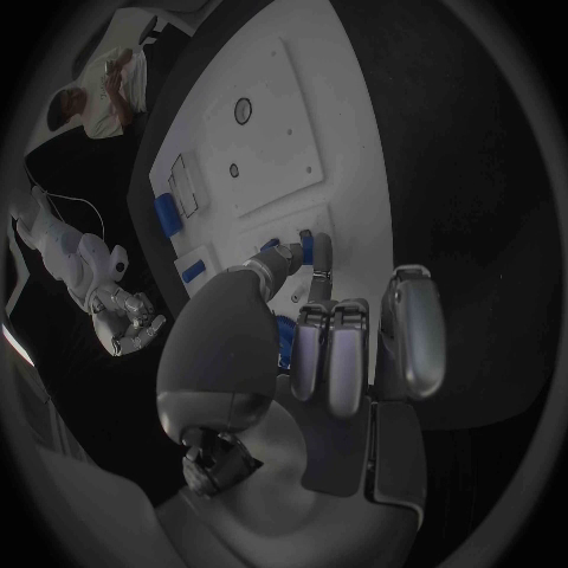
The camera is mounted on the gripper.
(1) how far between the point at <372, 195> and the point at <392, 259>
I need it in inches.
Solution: 1.9in
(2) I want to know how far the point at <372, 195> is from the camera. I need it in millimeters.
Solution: 109mm
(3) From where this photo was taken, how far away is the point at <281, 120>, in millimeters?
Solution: 106mm
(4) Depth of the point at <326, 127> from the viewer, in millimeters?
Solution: 101mm
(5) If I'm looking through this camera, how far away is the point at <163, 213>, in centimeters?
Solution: 21.2cm
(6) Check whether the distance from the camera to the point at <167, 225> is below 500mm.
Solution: yes
